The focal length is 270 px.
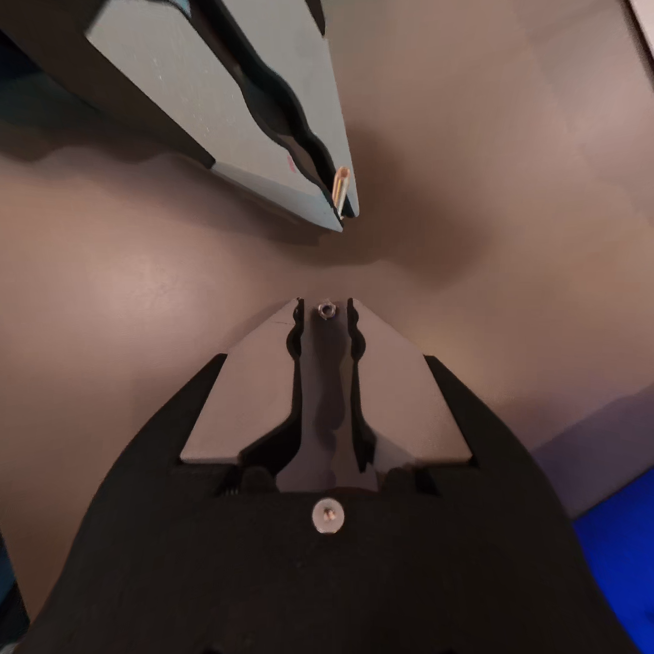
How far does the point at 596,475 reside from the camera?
160 millimetres

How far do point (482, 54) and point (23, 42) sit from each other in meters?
0.241

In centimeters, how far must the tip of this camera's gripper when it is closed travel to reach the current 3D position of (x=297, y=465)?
9.4

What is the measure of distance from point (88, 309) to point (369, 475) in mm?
190

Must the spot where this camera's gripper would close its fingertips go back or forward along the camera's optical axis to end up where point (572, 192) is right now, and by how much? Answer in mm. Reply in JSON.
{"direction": "forward", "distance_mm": 24}

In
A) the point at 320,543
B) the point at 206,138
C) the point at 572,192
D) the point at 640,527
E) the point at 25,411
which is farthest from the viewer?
the point at 572,192

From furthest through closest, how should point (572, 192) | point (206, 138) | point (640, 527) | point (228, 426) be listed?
1. point (572, 192)
2. point (640, 527)
3. point (206, 138)
4. point (228, 426)

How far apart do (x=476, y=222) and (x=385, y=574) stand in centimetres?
18.8

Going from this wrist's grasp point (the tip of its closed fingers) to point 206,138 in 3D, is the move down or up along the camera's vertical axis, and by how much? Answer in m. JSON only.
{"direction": "up", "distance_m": 0.052}

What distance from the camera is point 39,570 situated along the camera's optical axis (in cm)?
14.7

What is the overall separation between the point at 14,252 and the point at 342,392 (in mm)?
212

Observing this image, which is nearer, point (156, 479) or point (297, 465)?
point (156, 479)

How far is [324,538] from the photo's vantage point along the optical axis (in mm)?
47

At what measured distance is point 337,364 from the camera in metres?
0.163

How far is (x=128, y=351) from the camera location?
0.160 meters

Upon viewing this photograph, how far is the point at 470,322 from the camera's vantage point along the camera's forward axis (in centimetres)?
16.7

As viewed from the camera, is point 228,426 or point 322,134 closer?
point 228,426

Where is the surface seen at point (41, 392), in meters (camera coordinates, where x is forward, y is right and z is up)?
(0.156, -0.163, -0.037)

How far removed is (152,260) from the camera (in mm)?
165

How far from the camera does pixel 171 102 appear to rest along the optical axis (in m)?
0.088

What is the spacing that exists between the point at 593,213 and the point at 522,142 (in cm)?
6.4

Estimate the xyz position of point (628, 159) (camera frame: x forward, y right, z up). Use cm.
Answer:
(18.0, 19.8, 11.0)

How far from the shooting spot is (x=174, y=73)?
86mm

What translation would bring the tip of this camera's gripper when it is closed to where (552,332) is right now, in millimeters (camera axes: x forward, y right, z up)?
(15, 138, -17)

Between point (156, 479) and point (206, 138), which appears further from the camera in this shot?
point (206, 138)

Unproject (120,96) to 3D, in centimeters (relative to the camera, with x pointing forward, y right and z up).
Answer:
(8.3, -6.3, 7.0)

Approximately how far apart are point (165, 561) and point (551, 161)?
262 millimetres
